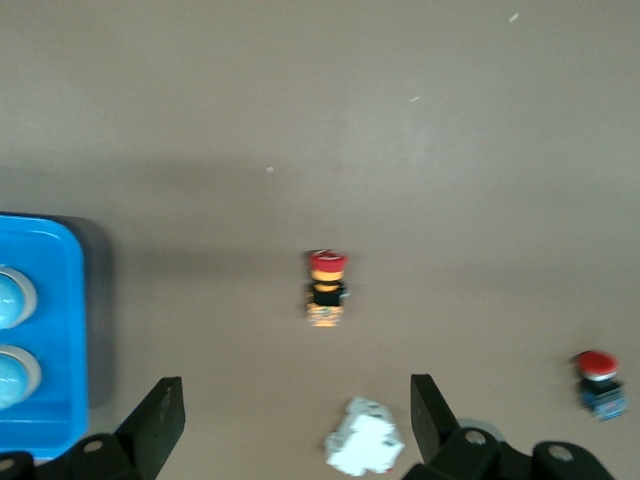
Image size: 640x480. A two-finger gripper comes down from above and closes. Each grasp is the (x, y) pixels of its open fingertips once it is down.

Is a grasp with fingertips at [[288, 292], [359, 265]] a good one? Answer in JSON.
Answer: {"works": true}

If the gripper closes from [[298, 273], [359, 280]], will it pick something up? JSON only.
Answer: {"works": true}

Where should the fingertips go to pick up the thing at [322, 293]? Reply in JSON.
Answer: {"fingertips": [[298, 285], [354, 285]]}

